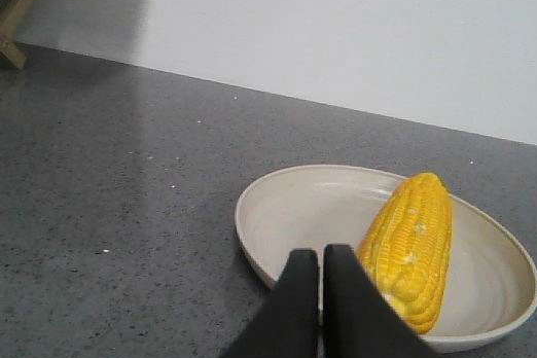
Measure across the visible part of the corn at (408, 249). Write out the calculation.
Physical span ≈ 5.7 cm
Edge pixels: (361, 242), (450, 257)
Span in the image = √((450 - 361)² + (257 - 242)²) = 90 px
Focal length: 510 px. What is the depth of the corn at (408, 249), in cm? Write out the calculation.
Depth = focal length × physical span / span in the image = 510 × 5.7 / 90 = 32.3 cm
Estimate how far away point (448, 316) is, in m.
0.319
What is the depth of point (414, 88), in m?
0.706
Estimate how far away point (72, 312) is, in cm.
26.8
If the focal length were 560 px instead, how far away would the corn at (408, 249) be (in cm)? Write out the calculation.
Depth = focal length × physical span / span in the image = 560 × 5.7 / 90 = 35.5 cm
